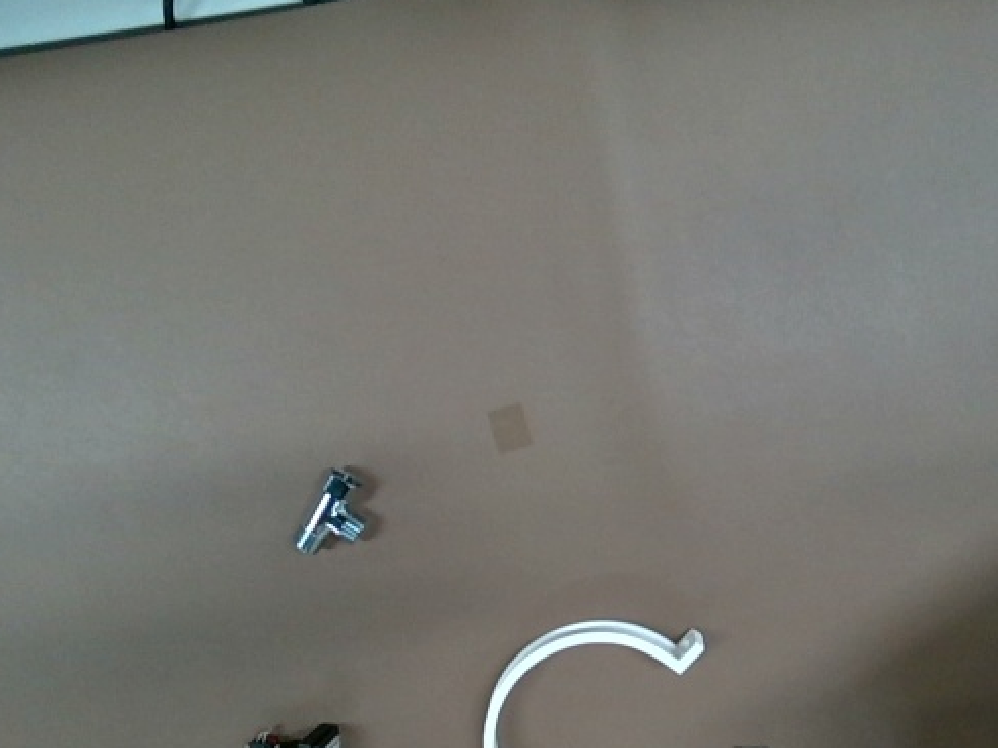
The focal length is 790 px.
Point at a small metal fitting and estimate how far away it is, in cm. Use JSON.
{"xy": [332, 511], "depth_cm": 51.7}
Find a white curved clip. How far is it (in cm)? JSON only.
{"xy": [490, 738], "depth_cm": 53.8}
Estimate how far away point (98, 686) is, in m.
0.546
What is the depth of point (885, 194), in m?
0.513
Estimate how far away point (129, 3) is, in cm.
49.0
